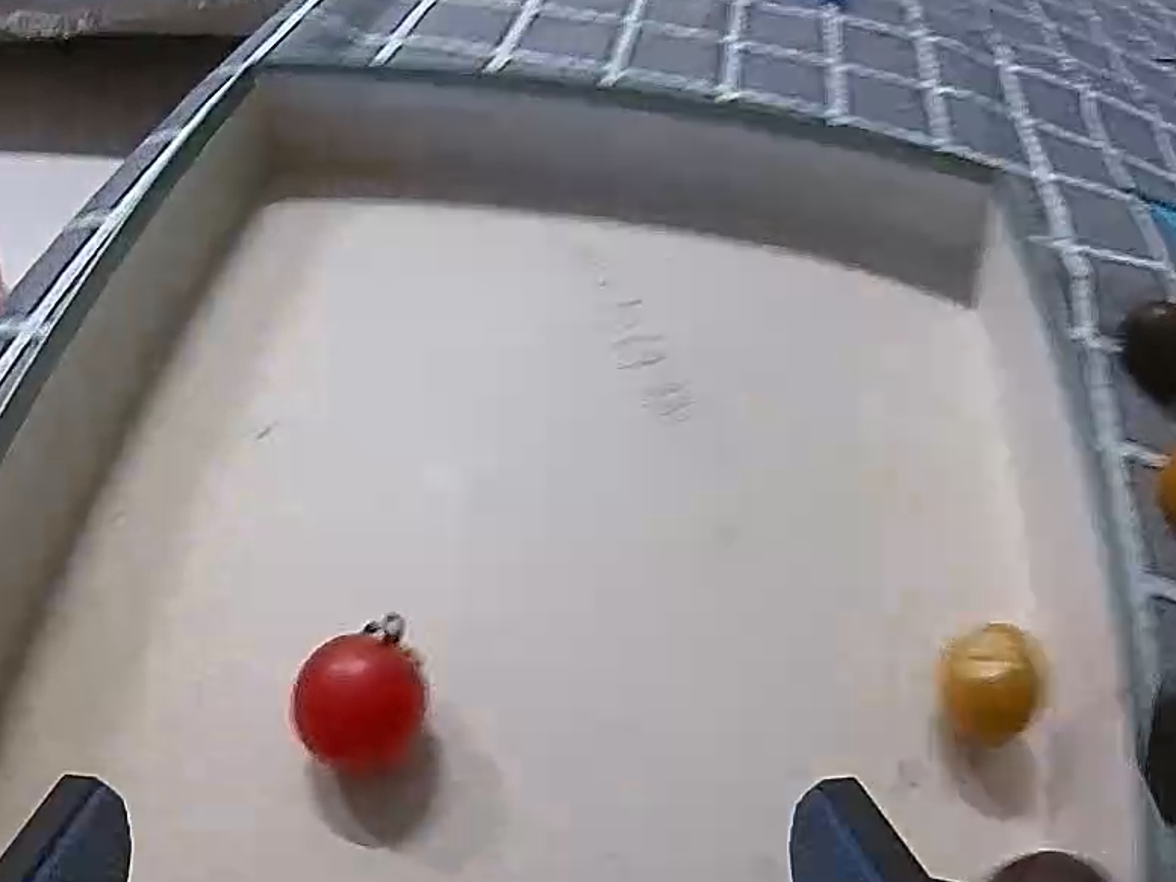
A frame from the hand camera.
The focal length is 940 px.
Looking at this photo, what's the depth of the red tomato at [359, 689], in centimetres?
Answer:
The camera is 14.2 cm from the red tomato at [359, 689].
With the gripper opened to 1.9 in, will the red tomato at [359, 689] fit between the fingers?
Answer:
Yes.
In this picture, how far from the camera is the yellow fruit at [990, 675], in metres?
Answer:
Roughly 0.143 m.
